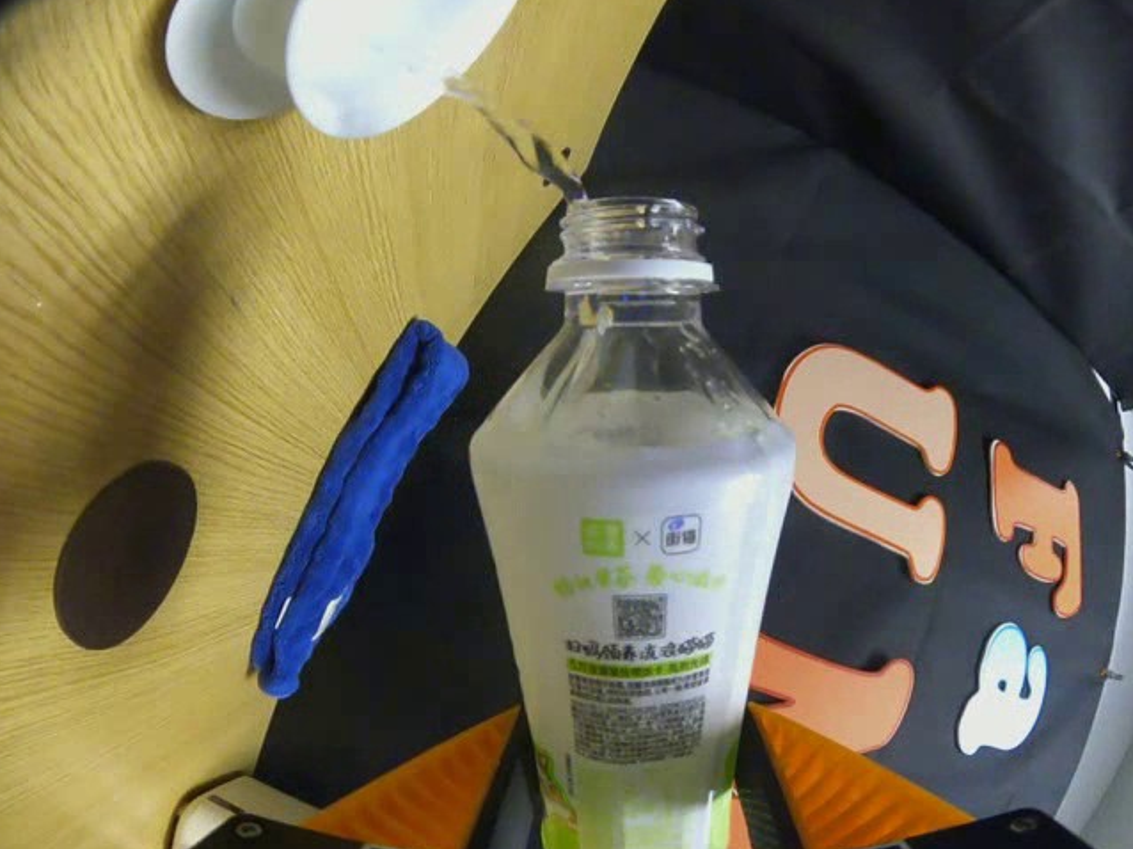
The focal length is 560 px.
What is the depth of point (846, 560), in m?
0.460
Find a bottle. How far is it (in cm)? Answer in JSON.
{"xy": [629, 452], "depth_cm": 6.2}
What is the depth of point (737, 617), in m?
0.075
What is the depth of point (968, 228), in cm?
62.2
